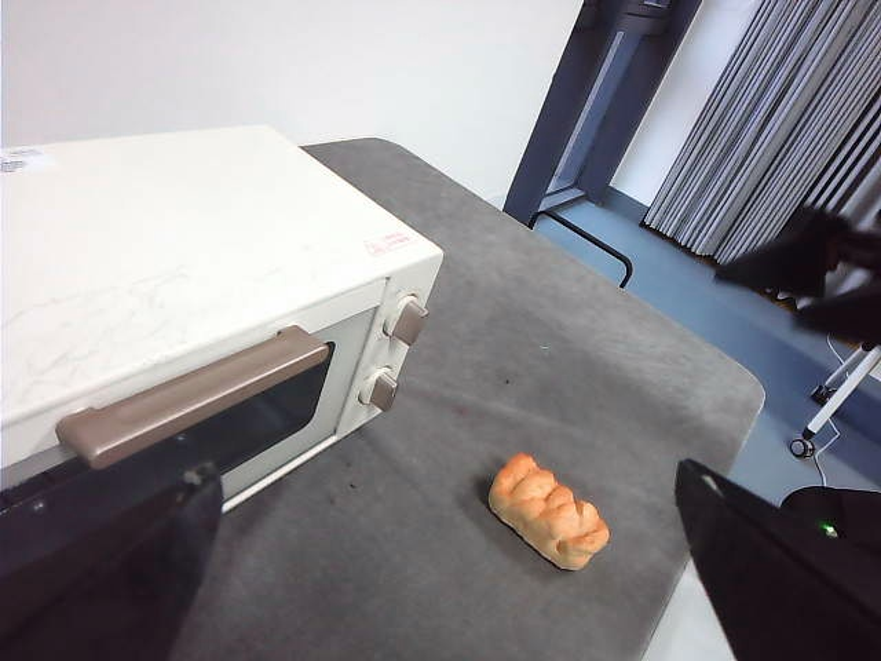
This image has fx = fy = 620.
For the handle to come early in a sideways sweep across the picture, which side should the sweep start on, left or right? left
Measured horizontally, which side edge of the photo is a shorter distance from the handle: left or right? left
